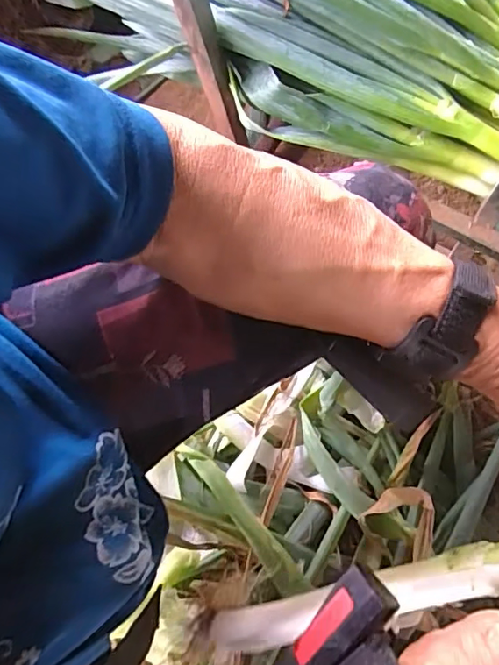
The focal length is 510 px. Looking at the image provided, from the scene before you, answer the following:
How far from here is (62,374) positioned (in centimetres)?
36.0

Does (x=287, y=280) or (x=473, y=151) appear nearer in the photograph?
(x=287, y=280)

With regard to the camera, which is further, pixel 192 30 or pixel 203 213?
pixel 192 30

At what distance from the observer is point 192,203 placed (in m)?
0.25

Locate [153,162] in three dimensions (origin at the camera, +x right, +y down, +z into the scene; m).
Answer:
(-0.042, -0.080, 0.239)

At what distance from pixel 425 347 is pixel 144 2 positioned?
0.50m

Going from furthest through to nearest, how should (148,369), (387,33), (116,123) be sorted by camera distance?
1. (387,33)
2. (148,369)
3. (116,123)

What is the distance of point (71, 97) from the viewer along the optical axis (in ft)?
0.74

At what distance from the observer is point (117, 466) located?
0.38m

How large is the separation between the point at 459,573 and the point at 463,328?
0.15 m

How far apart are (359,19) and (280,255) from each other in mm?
361

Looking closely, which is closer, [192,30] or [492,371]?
[492,371]

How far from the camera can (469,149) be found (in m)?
0.49

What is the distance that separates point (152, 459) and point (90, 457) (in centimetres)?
6.3

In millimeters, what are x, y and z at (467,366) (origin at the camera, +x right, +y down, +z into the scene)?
(115, 17, 255)

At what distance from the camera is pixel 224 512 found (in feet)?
1.84

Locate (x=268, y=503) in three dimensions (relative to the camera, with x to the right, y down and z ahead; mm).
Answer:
(29, 180, 592)

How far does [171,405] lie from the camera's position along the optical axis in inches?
14.77

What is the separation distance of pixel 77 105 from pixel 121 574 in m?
0.28

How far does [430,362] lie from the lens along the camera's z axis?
257 mm

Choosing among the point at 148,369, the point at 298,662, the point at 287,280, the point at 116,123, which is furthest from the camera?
the point at 148,369

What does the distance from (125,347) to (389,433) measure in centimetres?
37.6

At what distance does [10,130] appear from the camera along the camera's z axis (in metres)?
0.19
